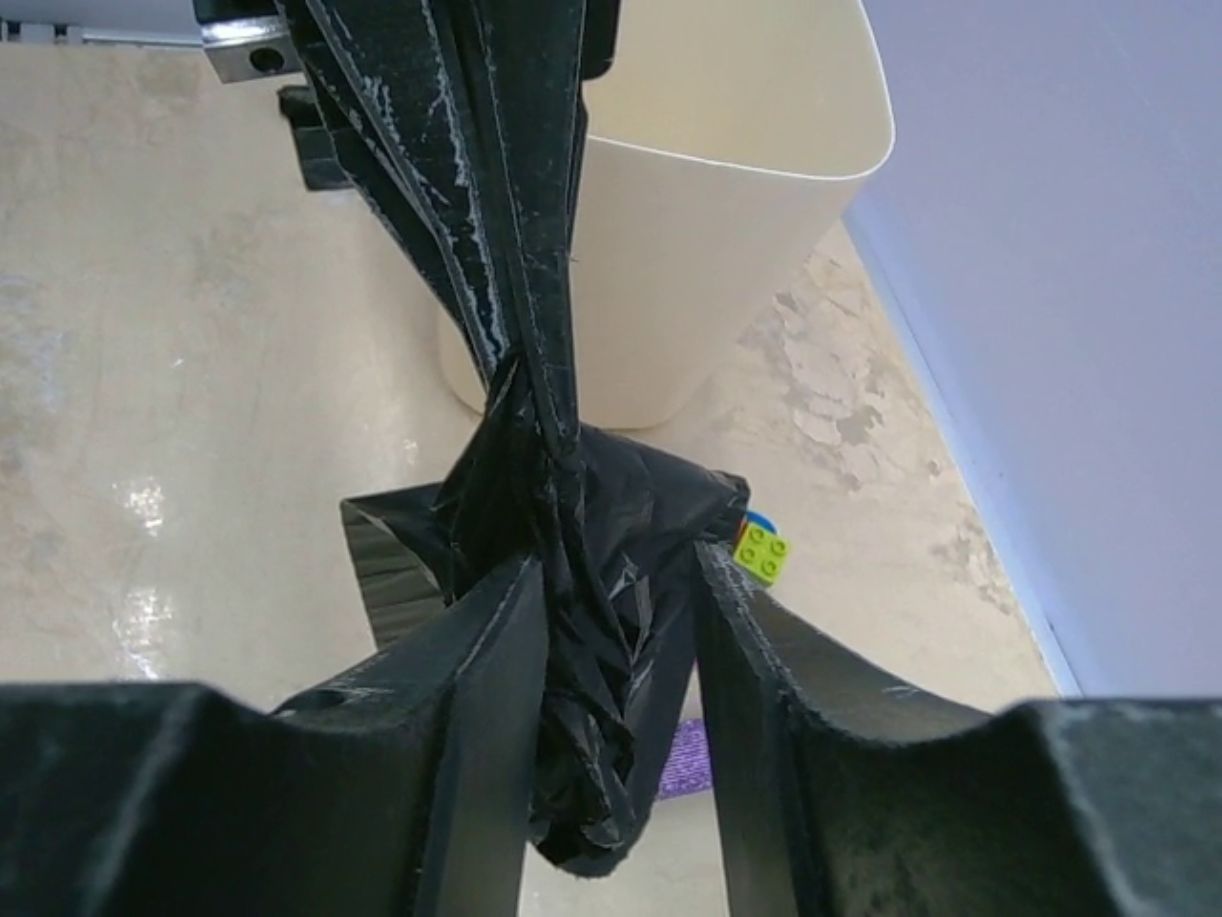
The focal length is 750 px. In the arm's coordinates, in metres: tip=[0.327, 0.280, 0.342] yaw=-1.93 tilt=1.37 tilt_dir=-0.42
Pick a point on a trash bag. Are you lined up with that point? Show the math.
Trash bag: at (629, 491)
Going straight down, the gripper lands at: (604, 579)
Gap right in the image ≈ 0.005 m
Gap up in the image ≈ 0.020 m
Image right, in the arm's axes = (cos(yaw), sin(yaw)) = (cos(-1.93), sin(-1.93)) = (-0.352, -0.936)
Image up, in the arm's axes = (-sin(yaw), cos(yaw)) = (0.936, -0.352)
Move = gap right × image right + gap up × image up = 0.005 × (-0.352, -0.936) + 0.020 × (0.936, -0.352) = (0.017, -0.012) m
Target = tip + move = (0.327, 0.280) + (0.017, -0.012) = (0.344, 0.268) m
Length of the move = √(0.017² + (-0.012)²) = 0.021 m
Lined up (within 0.02 m)? 0.021 ≥ 0.02, so no
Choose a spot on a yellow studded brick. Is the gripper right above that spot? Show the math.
Yellow studded brick: at (760, 551)
Going straight down, the gripper lands at: (604, 579)
Gap right in the image ≈ 0.172 m
Gap up in the image ≈ 0.128 m
Image right, in the arm's axes = (cos(yaw), sin(yaw)) = (cos(-1.93), sin(-1.93)) = (-0.352, -0.936)
Image up, in the arm's axes = (-sin(yaw), cos(yaw)) = (0.936, -0.352)
Move = gap right × image right + gap up × image up = 0.172 × (-0.352, -0.936) + 0.128 × (0.936, -0.352) = (0.059, -0.206) m
Target = tip + move = (0.327, 0.280) + (0.059, -0.206) = (0.386, 0.074) m
Length of the move = √(0.059² + (-0.206)²) = 0.214 m
Lined up (within 0.02 m)? 0.214 ≥ 0.02, so no
